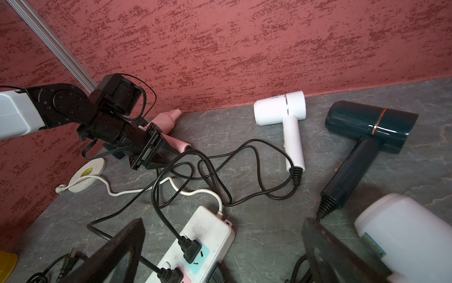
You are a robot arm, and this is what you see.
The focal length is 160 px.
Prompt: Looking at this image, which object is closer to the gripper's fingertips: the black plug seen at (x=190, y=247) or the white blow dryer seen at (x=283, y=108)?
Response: The black plug.

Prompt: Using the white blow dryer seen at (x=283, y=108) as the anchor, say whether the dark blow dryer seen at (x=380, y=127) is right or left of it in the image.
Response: Right.

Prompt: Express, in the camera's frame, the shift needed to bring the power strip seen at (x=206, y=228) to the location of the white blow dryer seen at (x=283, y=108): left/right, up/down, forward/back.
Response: 172 mm to the right, then 208 mm up, then 109 mm forward.

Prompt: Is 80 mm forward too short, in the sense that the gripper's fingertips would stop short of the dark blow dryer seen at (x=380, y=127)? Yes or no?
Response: Yes.

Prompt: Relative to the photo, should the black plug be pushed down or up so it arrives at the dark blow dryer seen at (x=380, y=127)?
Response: Up.

